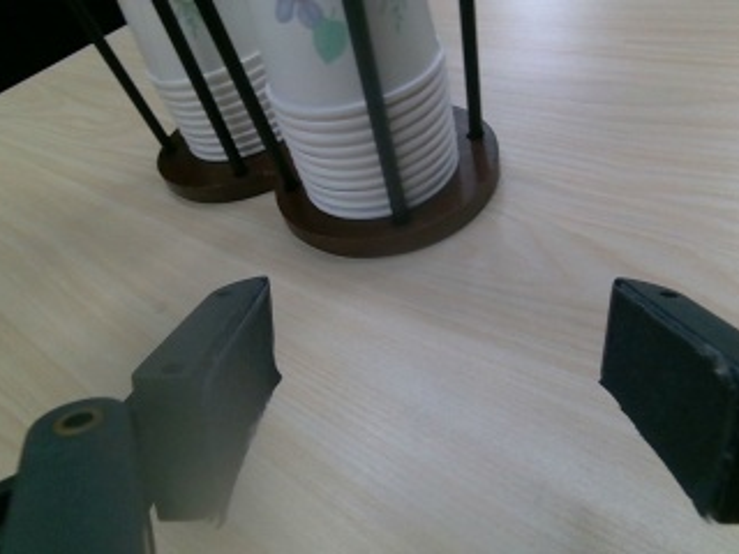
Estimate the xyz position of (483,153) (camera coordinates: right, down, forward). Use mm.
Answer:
(52, -56, 225)

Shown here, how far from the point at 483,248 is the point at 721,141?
0.12 metres

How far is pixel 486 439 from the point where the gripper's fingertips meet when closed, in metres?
0.06

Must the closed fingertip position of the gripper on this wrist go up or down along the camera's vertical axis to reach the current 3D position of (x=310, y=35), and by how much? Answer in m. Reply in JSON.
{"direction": "up", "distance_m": 0.084}

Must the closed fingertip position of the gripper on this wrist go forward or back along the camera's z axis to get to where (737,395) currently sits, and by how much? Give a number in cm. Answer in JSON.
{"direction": "back", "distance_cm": 5.0}

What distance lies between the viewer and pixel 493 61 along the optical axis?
0.995 feet

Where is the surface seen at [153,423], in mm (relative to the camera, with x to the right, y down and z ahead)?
(-29, 20, 68)

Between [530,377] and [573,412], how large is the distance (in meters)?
0.02

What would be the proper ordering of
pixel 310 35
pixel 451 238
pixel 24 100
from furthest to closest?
pixel 24 100, pixel 451 238, pixel 310 35

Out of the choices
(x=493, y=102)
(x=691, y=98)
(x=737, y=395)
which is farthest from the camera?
(x=493, y=102)

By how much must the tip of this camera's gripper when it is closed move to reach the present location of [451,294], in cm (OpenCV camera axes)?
(1.7, 0.0, 7.8)

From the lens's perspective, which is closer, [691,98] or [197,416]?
[197,416]

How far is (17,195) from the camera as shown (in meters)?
0.33

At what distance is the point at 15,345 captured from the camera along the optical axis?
0.23 m

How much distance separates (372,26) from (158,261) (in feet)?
0.50

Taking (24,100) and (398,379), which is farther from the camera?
(24,100)

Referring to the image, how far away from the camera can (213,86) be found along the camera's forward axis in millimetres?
242

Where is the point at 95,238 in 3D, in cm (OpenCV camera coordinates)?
(-14.6, -2.0, 27.5)

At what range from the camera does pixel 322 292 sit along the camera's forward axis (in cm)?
20.8

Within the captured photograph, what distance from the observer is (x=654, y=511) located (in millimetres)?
126

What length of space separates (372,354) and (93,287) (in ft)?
0.49

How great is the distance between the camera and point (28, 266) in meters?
0.27

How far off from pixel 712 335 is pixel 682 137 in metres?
0.19

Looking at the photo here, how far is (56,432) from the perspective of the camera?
0.06m

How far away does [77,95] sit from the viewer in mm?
431

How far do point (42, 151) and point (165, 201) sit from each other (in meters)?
0.16

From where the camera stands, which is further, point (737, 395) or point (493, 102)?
point (493, 102)
